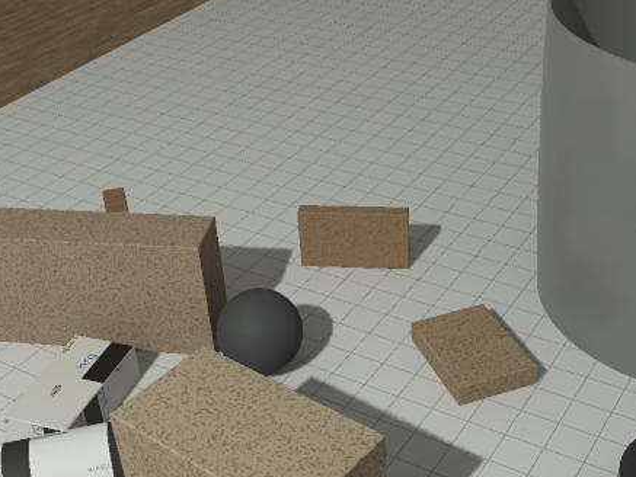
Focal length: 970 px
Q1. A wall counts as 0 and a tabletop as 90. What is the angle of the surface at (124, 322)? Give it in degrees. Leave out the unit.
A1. 0

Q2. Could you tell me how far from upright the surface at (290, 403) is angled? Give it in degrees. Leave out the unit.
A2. 90

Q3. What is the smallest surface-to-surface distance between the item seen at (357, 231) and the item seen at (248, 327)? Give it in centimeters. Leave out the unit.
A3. 9

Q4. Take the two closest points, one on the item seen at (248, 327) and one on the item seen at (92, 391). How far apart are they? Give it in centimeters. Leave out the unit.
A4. 5

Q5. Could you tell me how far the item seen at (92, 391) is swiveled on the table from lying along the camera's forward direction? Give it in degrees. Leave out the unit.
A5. 22

